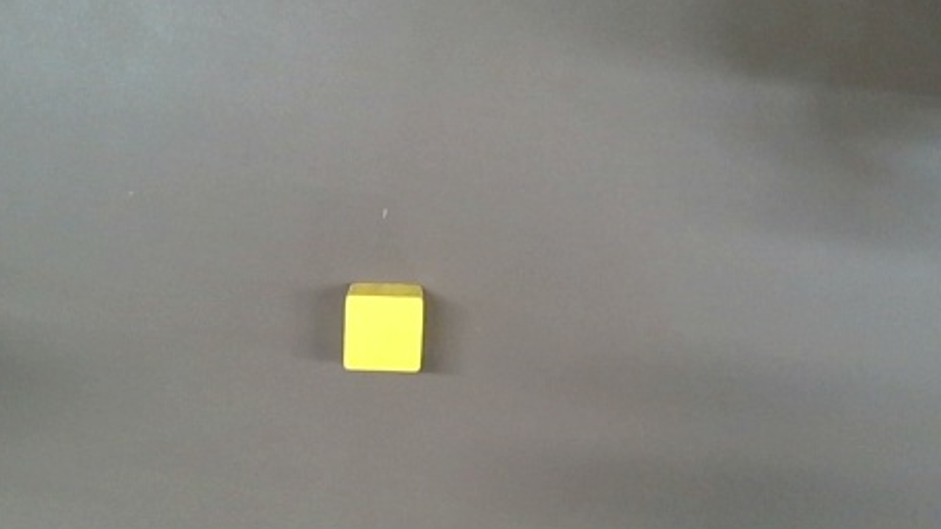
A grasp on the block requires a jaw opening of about 5.3 cm.
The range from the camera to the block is 51.7 cm.
